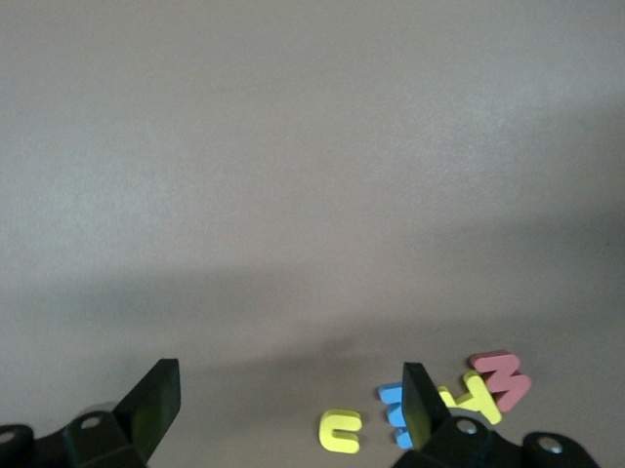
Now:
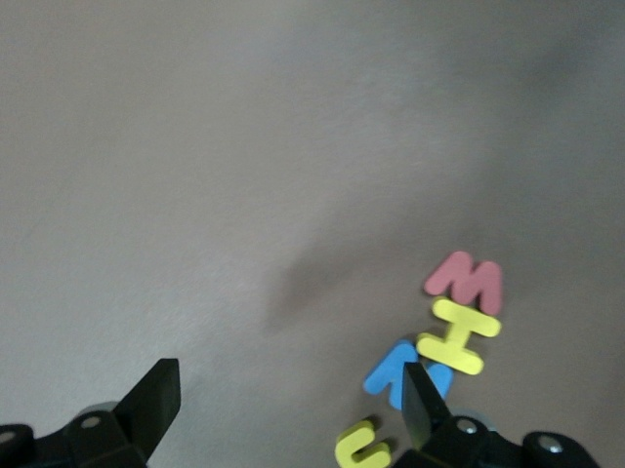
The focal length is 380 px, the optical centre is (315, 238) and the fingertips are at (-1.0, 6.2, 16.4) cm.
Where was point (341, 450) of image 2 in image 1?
[327, 421]
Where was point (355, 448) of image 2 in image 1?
[339, 427]
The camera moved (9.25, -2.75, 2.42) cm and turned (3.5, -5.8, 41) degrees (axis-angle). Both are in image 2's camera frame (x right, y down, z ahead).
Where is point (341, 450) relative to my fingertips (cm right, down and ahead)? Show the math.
Match in image 1: (327, 421)
Lens distortion: small
With the camera's turn undone = (327, 421) rotated by (-3.5, 5.8, -41) degrees = (496, 384)
Shift in x = 496 − 341 = 155 px
Pixels from centre = 496 − 315 = 181 px
Depth = (focal length × move right − pixels from centre × move ahead) / shift = (380 × 9.25 − 181 × 2.42) / 155 = (3515 − 438.02) / 155 = 3076.98 / 155 = 19.9 cm
Right of the camera ≈ 1.4 cm
Down from the camera ≈ 11.3 cm
From the fingertips = (right, down, depth) − fingertips = (1.4, 11.3, 19.9) − (-1.0, 6.2, 16.4) = (2.4, 5.1, 3.5) cm
Between the fingers? no
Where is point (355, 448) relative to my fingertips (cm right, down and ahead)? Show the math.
Match in image 1: (339, 427)
Lens distortion: small
With the camera's turn undone = (339, 427) rotated by (-3.5, 5.8, -41) degrees = (510, 381)
Shift in x = 510 − 355 = 155 px
Pixels from centre = 510 − 315 = 195 px
Depth = (focal length × move right − pixels from centre × move ahead) / shift = (380 × 9.25 − 195 × 2.42) / 155 = (3515 − 471.9) / 155 = 3043.1 / 155 = 19.6 cm
Right of the camera ≈ 2.1 cm
Down from the camera ≈ 11.0 cm
From the fingertips = (right, down, depth) − fingertips = (2.1, 11.0, 19.6) − (-1.0, 6.2, 16.4) = (3.1, 4.8, 3.2) cm
Between the fingers? no
